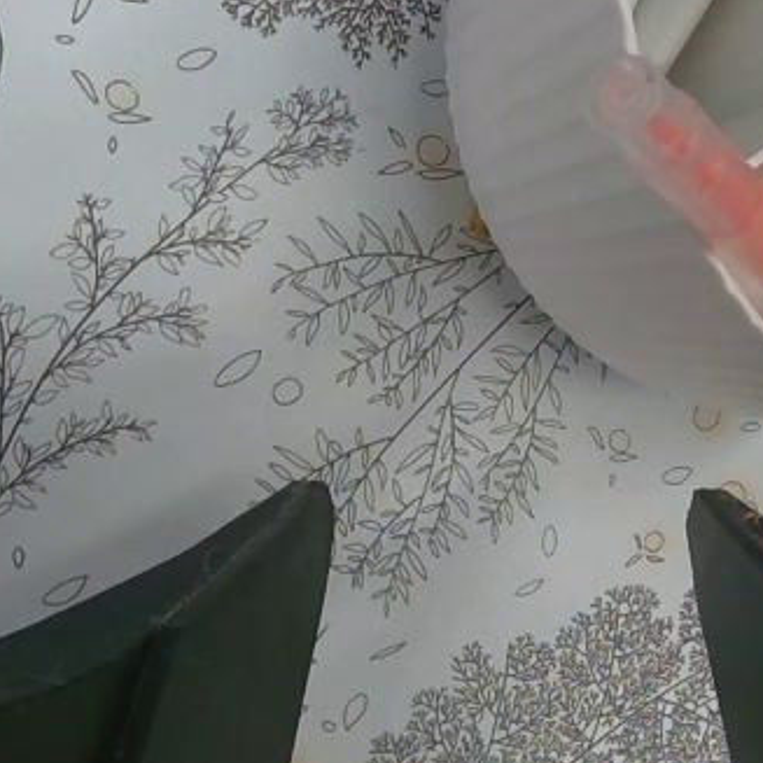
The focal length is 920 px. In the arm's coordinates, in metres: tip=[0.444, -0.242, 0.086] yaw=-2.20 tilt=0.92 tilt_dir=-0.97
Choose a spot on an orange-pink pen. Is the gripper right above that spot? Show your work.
Orange-pink pen: pixel (661, 129)
Spot straight below the gripper: (397, 466)
Gap right in the image: about -0.007 m, after correcting for the viewing angle (in raw pixels, the point is right of the landing spot)
Gap up in the image: about 0.047 m
Image right, in the arm's axes = (cos(yaw), sin(yaw)) = (cos(-2.20), sin(-2.20)) = (-0.589, -0.808)
Image up, in the arm's axes = (-sin(yaw), cos(yaw)) = (0.808, -0.589)
Move = gap right * image right + gap up * image up = -0.007 * (-0.589, -0.808) + 0.047 * (0.808, -0.589) = (0.042, -0.022) m
Target = tip + move = (0.444, -0.242) + (0.042, -0.022) = (0.486, -0.264) m
Length of the move = sqrt(0.042^2 + (-0.022)^2) = 0.047 m
Lined up (within 0.02 m)? 0.047 >= 0.02, so no
